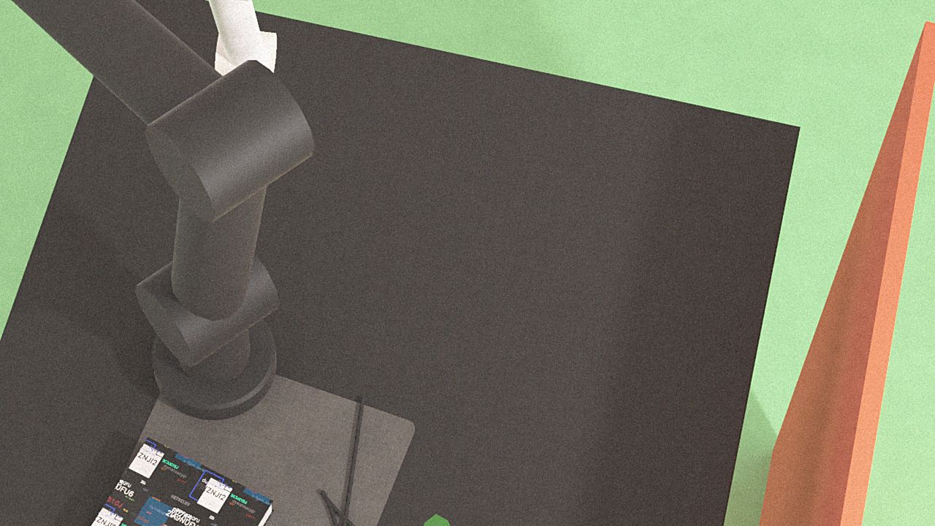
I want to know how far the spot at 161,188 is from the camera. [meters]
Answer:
2.85 m.
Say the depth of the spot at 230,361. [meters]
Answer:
2.66 m.
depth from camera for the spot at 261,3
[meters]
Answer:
4.04 m.
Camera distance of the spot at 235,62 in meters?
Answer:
2.68 m.
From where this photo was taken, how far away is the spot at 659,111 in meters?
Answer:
2.92 m.
